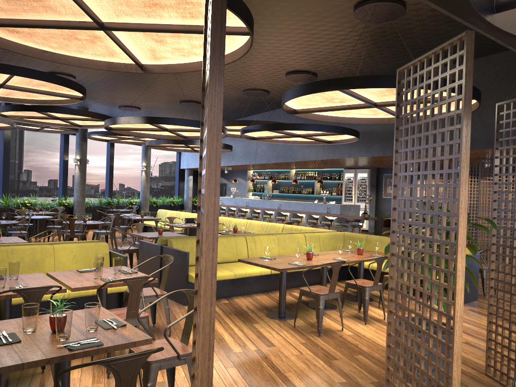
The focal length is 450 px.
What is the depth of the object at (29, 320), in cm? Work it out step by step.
Opposite edges: (30, 302), (30, 333)
Actual size ~ 19.9 cm
Size in the image = 333 - 302 = 31 px
Depth = focal length * actual size / size in the image = 450 * 19.9 / 31 = 288.9 cm
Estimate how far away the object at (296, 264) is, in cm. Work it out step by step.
Opposite edges: (288, 263), (305, 265)
Actual size ~ 23.2 cm
Size in the image = sqrt((305 - 288)**2 + (265 - 263)**2) = 17 px
Depth = focal length * actual size / size in the image = 450 * 23.2 / 17 = 614.1 cm
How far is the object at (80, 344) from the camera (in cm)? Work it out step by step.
Opposite edges: (57, 347), (99, 339)
Actual size ~ 26.3 cm
Size in the image = sqrt((99 - 57)**2 + (347 - 339)**2) = 43 px
Depth = focal length * actual size / size in the image = 450 * 26.3 / 43 = 275.2 cm
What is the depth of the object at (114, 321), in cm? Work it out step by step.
Opposite edges: (99, 326), (126, 323)
Actual size ~ 18.6 cm
Size in the image = sqrt((126 - 99)**2 + (326 - 323)**2) = 27 px
Depth = focal length * actual size / size in the image = 450 * 18.6 / 27 = 310.0 cm
